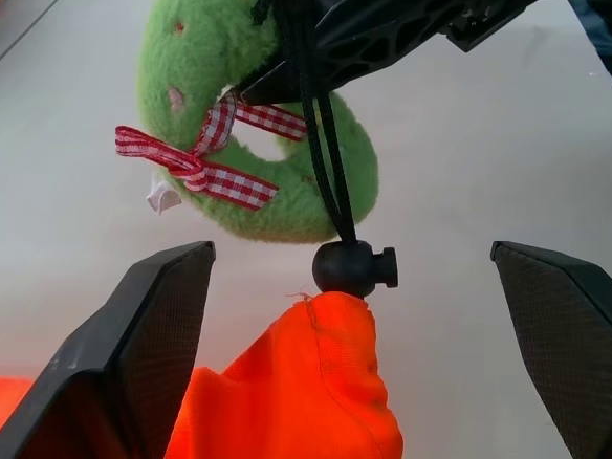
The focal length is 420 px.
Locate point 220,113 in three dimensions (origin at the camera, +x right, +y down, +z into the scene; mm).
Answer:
(-21, -28, 101)

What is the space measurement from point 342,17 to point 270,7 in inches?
0.68

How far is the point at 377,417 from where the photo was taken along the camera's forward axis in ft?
0.284

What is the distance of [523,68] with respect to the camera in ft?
0.904

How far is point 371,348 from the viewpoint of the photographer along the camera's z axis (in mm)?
98

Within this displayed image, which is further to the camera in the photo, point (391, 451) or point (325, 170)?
point (325, 170)

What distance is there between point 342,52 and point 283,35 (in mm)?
17

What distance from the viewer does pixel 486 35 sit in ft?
0.436

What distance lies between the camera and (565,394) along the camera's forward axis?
0.236ft

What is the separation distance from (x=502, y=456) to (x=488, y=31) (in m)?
0.139

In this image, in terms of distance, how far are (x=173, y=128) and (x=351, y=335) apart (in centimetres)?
6.4

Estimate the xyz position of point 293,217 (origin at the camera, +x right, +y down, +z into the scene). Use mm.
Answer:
(-3, -3, 109)

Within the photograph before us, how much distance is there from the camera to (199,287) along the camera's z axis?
0.105 meters

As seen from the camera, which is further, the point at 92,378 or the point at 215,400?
the point at 215,400

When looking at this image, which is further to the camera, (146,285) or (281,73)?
(281,73)

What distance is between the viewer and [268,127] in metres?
0.117

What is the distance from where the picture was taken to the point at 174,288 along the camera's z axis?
83mm
